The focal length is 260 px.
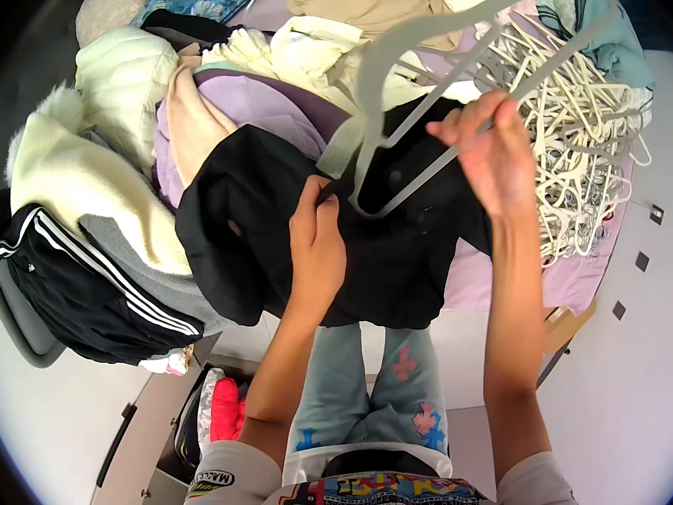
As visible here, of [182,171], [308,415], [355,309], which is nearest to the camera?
[182,171]

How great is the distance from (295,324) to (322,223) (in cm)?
11.0

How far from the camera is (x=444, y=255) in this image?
1.896ft

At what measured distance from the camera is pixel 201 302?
53.7 cm

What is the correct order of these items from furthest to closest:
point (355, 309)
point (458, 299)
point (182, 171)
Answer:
point (458, 299) → point (355, 309) → point (182, 171)

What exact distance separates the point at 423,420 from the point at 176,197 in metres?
0.649

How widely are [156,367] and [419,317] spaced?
124.1 cm

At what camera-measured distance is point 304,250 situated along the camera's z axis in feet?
0.797

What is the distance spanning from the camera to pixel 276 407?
30.1 cm

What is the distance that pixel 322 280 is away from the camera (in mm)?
245

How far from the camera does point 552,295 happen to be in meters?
0.671

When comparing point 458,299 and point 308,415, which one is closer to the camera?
point 308,415

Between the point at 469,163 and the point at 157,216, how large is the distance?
47.3 cm

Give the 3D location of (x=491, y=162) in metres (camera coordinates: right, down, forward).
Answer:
(0.148, -0.089, 0.207)

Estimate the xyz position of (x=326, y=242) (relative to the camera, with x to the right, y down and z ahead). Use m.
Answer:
(-0.009, -0.009, 0.236)

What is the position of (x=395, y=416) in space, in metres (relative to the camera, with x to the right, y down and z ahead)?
(0.118, 0.344, 0.454)

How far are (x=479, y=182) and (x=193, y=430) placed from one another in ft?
6.304

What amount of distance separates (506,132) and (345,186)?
16.5cm

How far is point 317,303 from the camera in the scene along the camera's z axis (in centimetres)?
25.5

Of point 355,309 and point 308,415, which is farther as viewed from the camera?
point 355,309

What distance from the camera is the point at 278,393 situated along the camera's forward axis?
0.293 m

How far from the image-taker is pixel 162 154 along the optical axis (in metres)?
0.361
